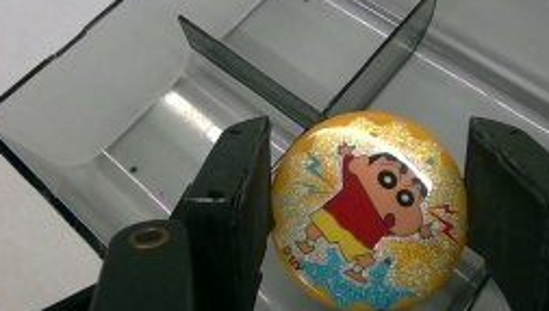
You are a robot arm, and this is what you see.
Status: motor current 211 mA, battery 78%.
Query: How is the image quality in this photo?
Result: The photo is a little soft and grainy, with some bright glare on the shiny surfaces.
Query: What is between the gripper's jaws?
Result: A round cartoon badge.
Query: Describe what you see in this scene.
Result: Two dark gripper jaws are on either side of a shiny round badge showing a cartoon character in a red top and yellow shorts. Behind and below it is a clear, greyish plastic tray with dividers, and a pale surface shows at the left.
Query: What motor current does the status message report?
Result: 211 mA
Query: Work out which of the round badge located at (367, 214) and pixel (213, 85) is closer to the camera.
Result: round badge located at (367, 214)
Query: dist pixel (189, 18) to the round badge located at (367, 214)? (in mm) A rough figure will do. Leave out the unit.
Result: 103
